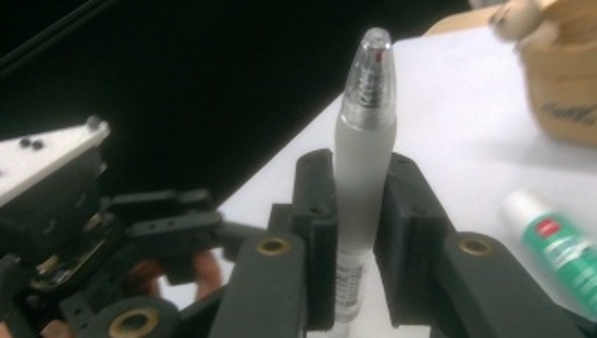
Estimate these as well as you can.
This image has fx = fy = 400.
[request] Give the depth of pixel (340,195) relative to the camera.
[reply] 9 cm.
[request] Find a pen and give the pixel. (Use "None" if it's out of view.)
[reply] (360,173)
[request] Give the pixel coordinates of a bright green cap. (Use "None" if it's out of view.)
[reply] None
[request] I want to know how far pixel (353,17) is from the camera.
[reply] 136 cm.
